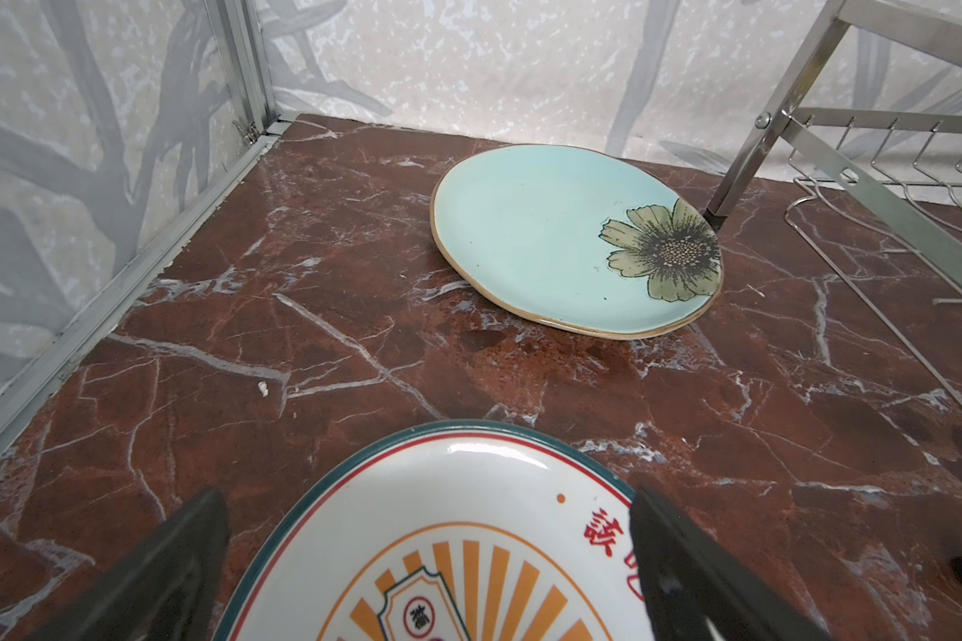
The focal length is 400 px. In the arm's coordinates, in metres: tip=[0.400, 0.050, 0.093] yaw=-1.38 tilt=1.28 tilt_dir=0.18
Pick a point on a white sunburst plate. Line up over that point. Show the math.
White sunburst plate: pixel (461, 533)
Where the gripper would land: (421, 595)
Offset right in the picture ≈ 0.016 m
Offset up in the picture ≈ 0.019 m
Picture right, in the arm's axes = (cos(yaw), sin(yaw)) = (cos(-1.38), sin(-1.38)) = (0.190, -0.982)
Picture up, in the arm's axes = (-sin(yaw), cos(yaw)) = (0.982, 0.190)
Move = offset right * picture right + offset up * picture up = 0.016 * (0.190, -0.982) + 0.019 * (0.982, 0.190) = (0.022, -0.012) m
New position = tip + move = (0.400, 0.050) + (0.022, -0.012) = (0.422, 0.038) m
Distance to move = sqrt(0.022^2 + (-0.012)^2) = 0.025 m
Lined up to begin with (within 0.02 m)? 0.025 >= 0.02, so no
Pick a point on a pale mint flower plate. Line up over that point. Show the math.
Pale mint flower plate: pixel (567, 234)
Where the gripper would land: (421, 595)
Offset right in the picture ≈ 0.106 m
Offset up in the picture ≈ 0.204 m
Picture right, in the arm's axes = (cos(yaw), sin(yaw)) = (cos(-1.38), sin(-1.38)) = (0.190, -0.982)
Picture up, in the arm's axes = (-sin(yaw), cos(yaw)) = (0.982, 0.190)
Move = offset right * picture right + offset up * picture up = 0.106 * (0.190, -0.982) + 0.204 * (0.982, 0.190) = (0.220, -0.065) m
New position = tip + move = (0.400, 0.050) + (0.220, -0.065) = (0.620, -0.015) m
Distance to move = sqrt(0.220^2 + (-0.065)^2) = 0.229 m
Lined up to begin with (within 0.02 m)? 0.229 >= 0.02, so no
